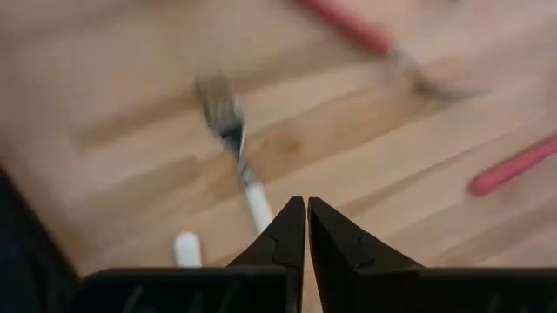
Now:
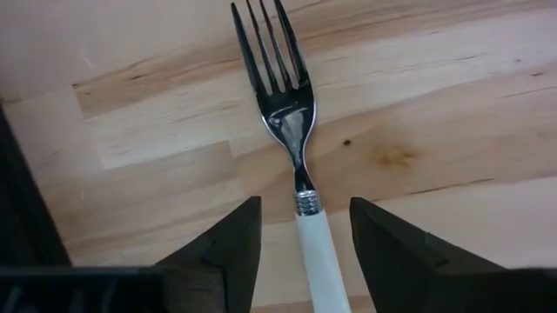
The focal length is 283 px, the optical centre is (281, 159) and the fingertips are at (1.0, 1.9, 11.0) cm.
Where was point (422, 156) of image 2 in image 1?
[305, 145]
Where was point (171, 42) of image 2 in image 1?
[146, 94]
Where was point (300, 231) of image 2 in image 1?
[248, 200]
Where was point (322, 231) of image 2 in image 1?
[260, 196]
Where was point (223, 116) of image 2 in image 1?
[187, 139]
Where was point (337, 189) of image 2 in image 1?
[263, 171]
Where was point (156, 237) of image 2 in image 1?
[148, 229]
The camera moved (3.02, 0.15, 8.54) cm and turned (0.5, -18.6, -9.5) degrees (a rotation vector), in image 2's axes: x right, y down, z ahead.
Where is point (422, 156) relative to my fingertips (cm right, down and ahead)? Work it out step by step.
Match in image 1: (305, 145)
Lens distortion: small
With the camera's turn undone = (305, 145) rotated by (-0.5, 18.6, 9.5) degrees = (405, 159)
Shift in x = 405 - 422 = -17 px
Pixels from centre = 405 - 281 = 124 px
Depth = (focal length * move right - pixels from centre * move ahead) / shift = (283 * 3.02 - 124 * 8.54) / (-17) = (854.66 - 1058.96) / (-17) = -204.3 / (-17) = 12.0 cm
Right of the camera = (x - centre x) * depth / focal length = (422 - 281) * 12.0 / 283 = 6.0 cm
Down from the camera = (y - centre y) * depth / focal length = (156 - 159) * 12.0 / 283 = -0.1 cm
Offset = (right, down, depth) - fingertips = (6.0, -0.1, 12.0) - (1.0, 1.9, 11.0) = (5.0, -2.0, 1.0) cm
Would closing now pinch that exact spot? no
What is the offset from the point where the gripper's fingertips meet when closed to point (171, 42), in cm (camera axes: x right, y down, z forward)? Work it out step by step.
Match in image 1: (146, 94)
Lens distortion: small
With the camera's turn undone = (146, 94) rotated by (-0.5, 18.6, 9.5) degrees = (257, 90)
Shift in x = 257 - 171 = 86 px
Pixels from centre = 257 - 281 = -24 px
Depth = (focal length * move right - pixels from centre * move ahead) / shift = (283 * 3.02 - (-24) * 8.54) / 86 = (854.66 - (-204.96)) / 86 = 1059.62 / 86 = 12.3 cm
Right of the camera = (x - centre x) * depth / focal length = (171 - 281) * 12.3 / 283 = -4.8 cm
Down from the camera = (y - centre y) * depth / focal length = (42 - 159) * 12.3 / 283 = -5.1 cm
Offset = (right, down, depth) - fingertips = (-4.8, -5.1, 12.3) - (1.0, 1.9, 11.0) = (-5.8, -7.0, 1.3) cm
Would closing now pinch that exact spot? no
